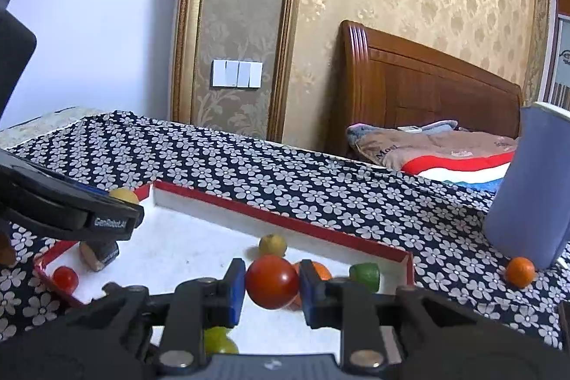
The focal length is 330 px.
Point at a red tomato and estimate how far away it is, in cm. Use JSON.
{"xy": [270, 277], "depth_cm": 13.0}
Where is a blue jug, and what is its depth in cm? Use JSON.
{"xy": [531, 216], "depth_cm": 35.9}
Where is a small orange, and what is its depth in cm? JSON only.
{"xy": [519, 269], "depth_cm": 31.8}
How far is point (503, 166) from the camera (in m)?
1.252
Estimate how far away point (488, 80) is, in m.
1.630
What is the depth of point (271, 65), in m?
1.096
